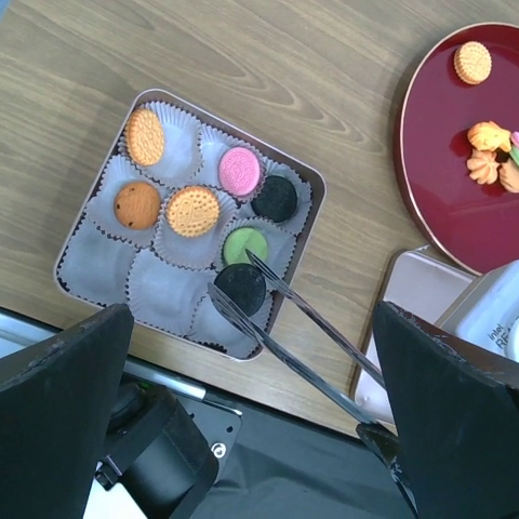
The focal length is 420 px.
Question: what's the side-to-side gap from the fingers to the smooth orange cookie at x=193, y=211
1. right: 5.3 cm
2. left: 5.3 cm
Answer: 2

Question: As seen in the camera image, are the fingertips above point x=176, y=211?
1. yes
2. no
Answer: 2

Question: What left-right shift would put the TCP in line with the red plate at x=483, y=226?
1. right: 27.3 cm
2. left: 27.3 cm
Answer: 1

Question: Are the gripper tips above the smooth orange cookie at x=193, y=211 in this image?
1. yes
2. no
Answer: 2

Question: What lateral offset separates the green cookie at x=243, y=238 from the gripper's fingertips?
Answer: left: 0.9 cm

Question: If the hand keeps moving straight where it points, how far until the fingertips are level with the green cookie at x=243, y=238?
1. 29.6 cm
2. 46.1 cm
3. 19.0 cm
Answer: 3

